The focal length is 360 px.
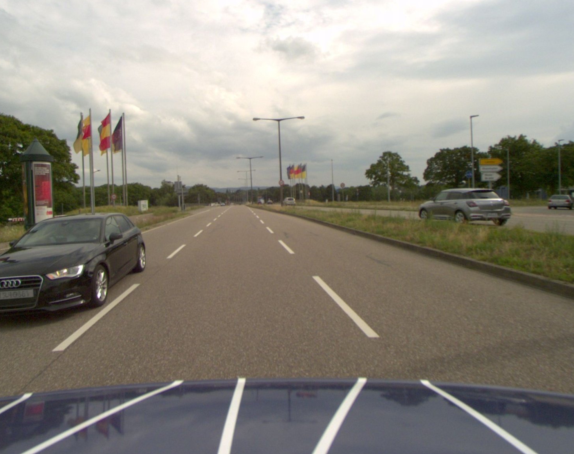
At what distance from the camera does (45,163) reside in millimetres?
18753

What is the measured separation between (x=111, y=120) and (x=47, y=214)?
52.5 meters

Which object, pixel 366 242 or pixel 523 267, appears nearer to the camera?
pixel 523 267

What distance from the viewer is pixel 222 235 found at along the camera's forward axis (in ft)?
53.7

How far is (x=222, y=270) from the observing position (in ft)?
27.4

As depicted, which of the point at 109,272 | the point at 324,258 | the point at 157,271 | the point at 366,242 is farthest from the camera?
the point at 366,242

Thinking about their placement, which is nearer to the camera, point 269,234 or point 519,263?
point 519,263

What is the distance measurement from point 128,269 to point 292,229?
11.5 meters

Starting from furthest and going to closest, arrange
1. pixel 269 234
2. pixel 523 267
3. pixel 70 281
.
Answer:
pixel 269 234
pixel 523 267
pixel 70 281

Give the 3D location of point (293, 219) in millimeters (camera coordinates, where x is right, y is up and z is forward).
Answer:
(209, 572, 26451)

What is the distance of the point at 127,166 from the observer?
218 feet

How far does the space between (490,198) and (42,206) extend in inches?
828

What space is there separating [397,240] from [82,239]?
897 cm

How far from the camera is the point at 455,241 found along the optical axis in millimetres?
10763

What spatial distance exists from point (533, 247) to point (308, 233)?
9.62 m

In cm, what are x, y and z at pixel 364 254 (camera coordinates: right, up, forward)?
(214, -77, 1082)

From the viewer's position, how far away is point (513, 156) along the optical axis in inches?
2746

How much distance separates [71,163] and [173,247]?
3930 cm

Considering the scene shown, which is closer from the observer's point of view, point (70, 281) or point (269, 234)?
point (70, 281)

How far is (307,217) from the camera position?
24668 mm

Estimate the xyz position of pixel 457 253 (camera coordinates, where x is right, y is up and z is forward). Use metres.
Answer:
(3.98, -0.59, 9.22)

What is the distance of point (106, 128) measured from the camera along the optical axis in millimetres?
62893

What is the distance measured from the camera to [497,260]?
8.34m
